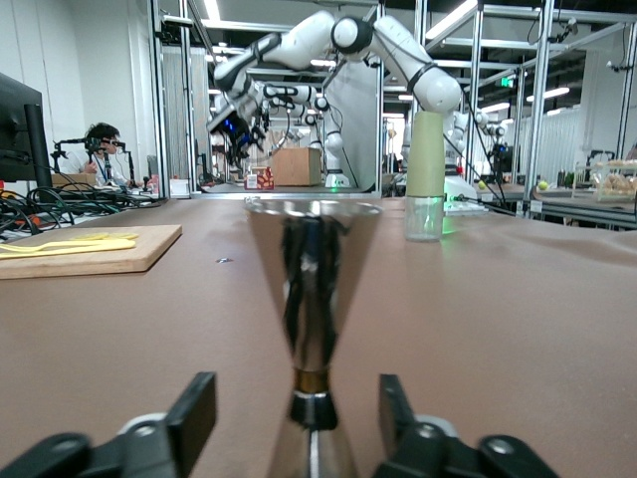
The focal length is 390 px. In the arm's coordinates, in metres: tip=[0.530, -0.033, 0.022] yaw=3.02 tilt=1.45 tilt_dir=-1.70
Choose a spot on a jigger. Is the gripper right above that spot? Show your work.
Jigger: at (313, 243)
Spot straight below the gripper: (300, 458)
Gap right in the image: about 0.009 m
Gap up in the image: about -0.020 m, after correcting for the viewing angle (in raw pixels, the point is above the landing spot)
Image right, in the arm's axes = (cos(yaw), sin(yaw)) = (cos(3.02), sin(3.02)) = (-0.993, 0.121)
Image up, in the arm's axes = (-sin(yaw), cos(yaw)) = (-0.121, -0.993)
Move = gap right * image right + gap up * image up = 0.009 * (-0.993, 0.121) + (-0.020) * (-0.121, -0.993) = (-0.007, 0.021) m
New position = tip + move = (0.530, -0.033) + (-0.007, 0.021) = (0.523, -0.012) m
Distance to move = sqrt((-0.007)^2 + 0.021^2) = 0.022 m
Lined up (within 0.02 m)? 0.022 >= 0.02, so no
